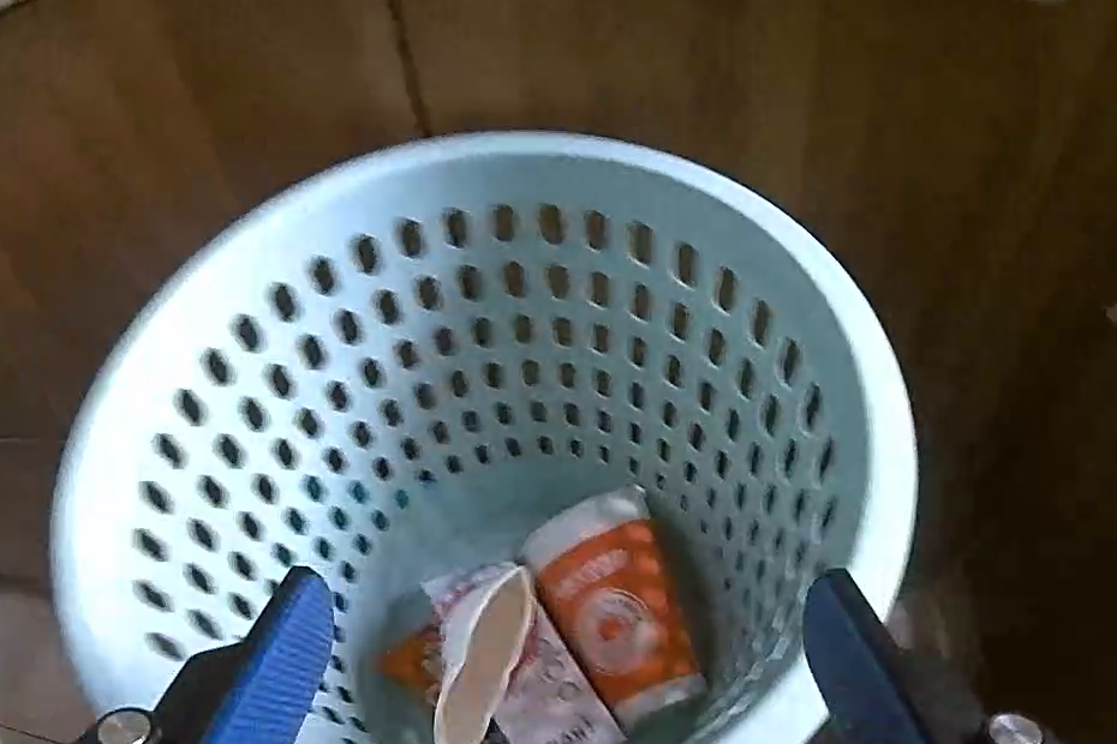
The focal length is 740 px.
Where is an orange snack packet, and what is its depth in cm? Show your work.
Pixel: (607, 589)
Edge pixels: (563, 632), (671, 586)
Size in the image = √((671 − 563)² + (632 − 586)²) = 117 px
Real size ≈ 6.0 cm
Distance from the camera = focal length × real size / size in the image = 740 × 6.0 / 117 = 37.9 cm
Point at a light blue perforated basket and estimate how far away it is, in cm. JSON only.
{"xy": [453, 340], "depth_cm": 35.6}
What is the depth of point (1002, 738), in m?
0.067
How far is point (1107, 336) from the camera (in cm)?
38.5
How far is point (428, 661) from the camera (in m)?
0.373
